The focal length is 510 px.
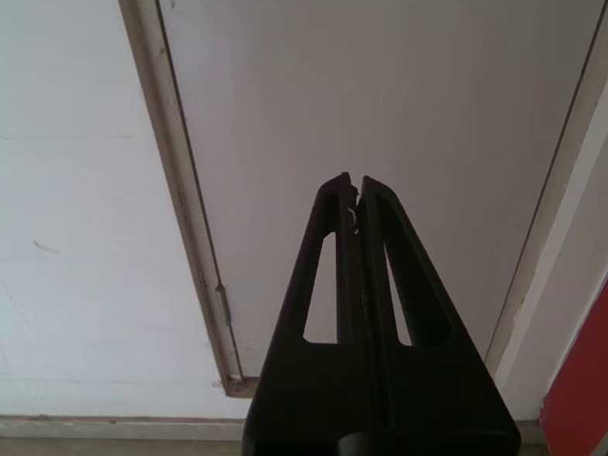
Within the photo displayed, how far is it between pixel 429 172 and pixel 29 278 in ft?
2.605

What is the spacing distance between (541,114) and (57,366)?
1.197m

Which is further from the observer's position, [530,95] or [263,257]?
[263,257]

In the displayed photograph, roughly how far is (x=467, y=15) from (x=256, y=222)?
479 millimetres

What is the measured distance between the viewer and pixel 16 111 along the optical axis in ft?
2.402

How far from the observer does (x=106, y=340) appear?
114.8 cm

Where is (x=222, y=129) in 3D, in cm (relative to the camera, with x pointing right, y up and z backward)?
(-12.3, 15.0, -76.2)

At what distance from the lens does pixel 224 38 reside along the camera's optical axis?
0.658 meters

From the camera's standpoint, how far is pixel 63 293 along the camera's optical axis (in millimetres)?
1033

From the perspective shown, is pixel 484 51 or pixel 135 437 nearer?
pixel 484 51

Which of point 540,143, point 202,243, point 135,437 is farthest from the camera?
point 135,437

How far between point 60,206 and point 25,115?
0.180m

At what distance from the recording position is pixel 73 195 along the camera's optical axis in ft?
2.766

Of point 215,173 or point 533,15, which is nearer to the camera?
point 533,15

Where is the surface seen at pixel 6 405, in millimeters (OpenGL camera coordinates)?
(-792, -474, -1357)

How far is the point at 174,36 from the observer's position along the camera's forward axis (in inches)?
26.07

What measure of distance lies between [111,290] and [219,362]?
32.5 cm

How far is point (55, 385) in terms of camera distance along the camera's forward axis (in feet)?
4.325

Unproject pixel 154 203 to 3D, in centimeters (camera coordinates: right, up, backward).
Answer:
(-25.0, 4.1, -84.9)

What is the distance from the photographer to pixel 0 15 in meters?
0.632

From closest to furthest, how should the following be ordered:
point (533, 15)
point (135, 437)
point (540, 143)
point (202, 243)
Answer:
point (533, 15)
point (540, 143)
point (202, 243)
point (135, 437)

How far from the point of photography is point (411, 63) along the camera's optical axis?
0.670 m

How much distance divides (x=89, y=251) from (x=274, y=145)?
42.4 cm
